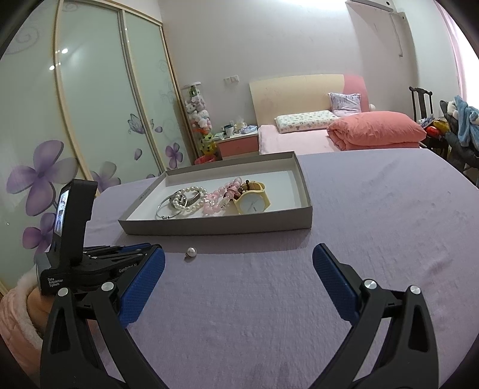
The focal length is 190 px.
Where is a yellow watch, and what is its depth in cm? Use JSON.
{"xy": [253, 200], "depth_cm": 25.6}
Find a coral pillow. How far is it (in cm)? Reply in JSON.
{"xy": [380, 127], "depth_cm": 86.6}
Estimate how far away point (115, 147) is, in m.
1.08
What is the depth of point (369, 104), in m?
1.73
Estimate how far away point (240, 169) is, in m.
0.41
